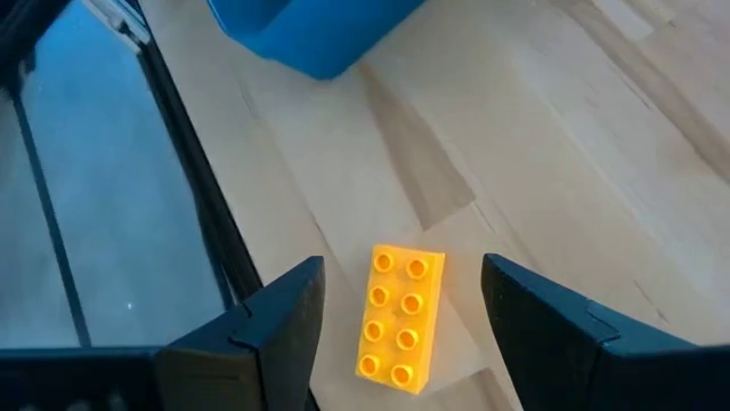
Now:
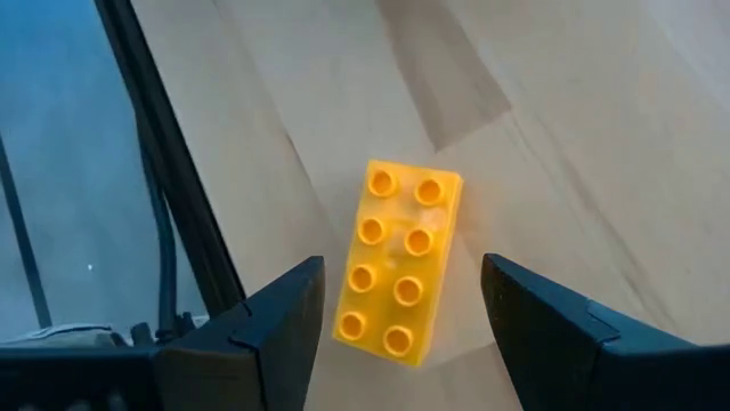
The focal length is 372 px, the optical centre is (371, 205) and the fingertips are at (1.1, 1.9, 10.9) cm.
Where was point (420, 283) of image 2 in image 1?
[415, 334]
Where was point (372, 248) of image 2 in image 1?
[380, 309]
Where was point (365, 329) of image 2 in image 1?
[378, 367]
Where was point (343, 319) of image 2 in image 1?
[363, 360]
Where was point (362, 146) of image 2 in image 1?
[369, 229]
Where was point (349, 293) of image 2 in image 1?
[365, 342]
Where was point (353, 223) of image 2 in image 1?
[365, 290]
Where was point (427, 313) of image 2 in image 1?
[421, 355]
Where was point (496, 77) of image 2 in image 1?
[464, 175]
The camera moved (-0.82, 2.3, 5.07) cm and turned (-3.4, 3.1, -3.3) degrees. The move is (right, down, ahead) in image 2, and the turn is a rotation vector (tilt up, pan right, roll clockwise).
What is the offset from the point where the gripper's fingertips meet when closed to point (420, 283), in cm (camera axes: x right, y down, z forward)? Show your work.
Match in image 1: (415, 334)
Lens distortion: small
Corrected for the turn = (415, 334) rotated by (3.4, -3.1, 3.3) degrees = (387, 311)
Shift in x = 387 - 420 = -33 px
Pixels from centre = 387 - 371 = 16 px
Depth = (focal length * move right - pixels from centre * move ahead) / shift = (372 * (-0.82) - 16 * 5.07) / (-33) = (-305.04 - 81.12) / (-33) = -386.16 / (-33) = 11.7 cm
Right of the camera = (x - centre x) * depth / focal length = (420 - 371) * 11.7 / 372 = 1.5 cm
Down from the camera = (y - centre y) * depth / focal length = (283 - 205) * 11.7 / 372 = 2.5 cm
From the fingertips = (right, down, depth) - fingertips = (1.5, 2.5, 11.7) - (1.1, 1.9, 10.9) = (0.4, 0.6, 0.8) cm
Would the fingertips close on that exact spot? maybe
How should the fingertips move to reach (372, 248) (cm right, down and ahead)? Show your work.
Match in image 1: (380, 309)
Lens distortion: small
Corrected for the turn = (380, 309) rotated by (3.4, -3.1, 3.3) degrees = (355, 285)
Shift in y = 285 - 248 = 37 px
Pixels from centre = 285 - 205 = 80 px
Depth = (focal length * move down - pixels from centre * move ahead) / shift = (372 * 2.3 - 80 * 5.07) / 37 = (855.6 - 405.6) / 37 = 450 / 37 = 12.2 cm
Right of the camera = (x - centre x) * depth / focal length = (372 - 371) * 12.2 / 372 = 0.0 cm
Down from the camera = (y - centre y) * depth / focal length = (248 - 205) * 12.2 / 372 = 1.4 cm
From the fingertips = (right, down, depth) - fingertips = (0.0, 1.4, 12.2) - (1.1, 1.9, 10.9) = (-1.1, -0.5, 1.3) cm
Would the fingertips close on that exact spot? maybe
